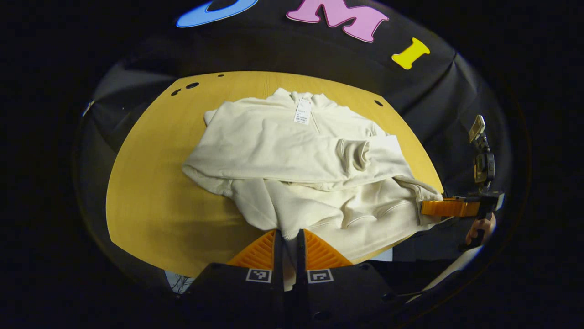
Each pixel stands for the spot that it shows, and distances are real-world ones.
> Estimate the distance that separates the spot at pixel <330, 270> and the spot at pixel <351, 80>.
approx 78.2 cm
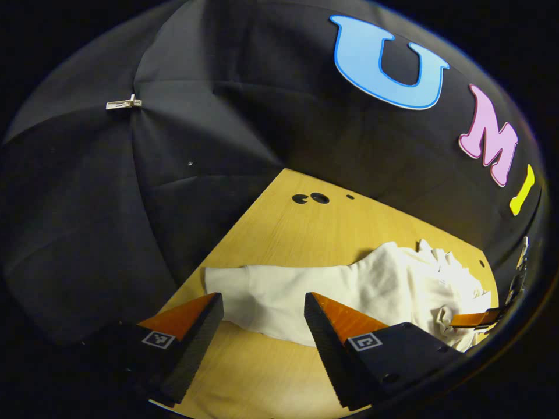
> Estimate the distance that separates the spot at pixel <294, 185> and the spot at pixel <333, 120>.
approx 25.2 cm
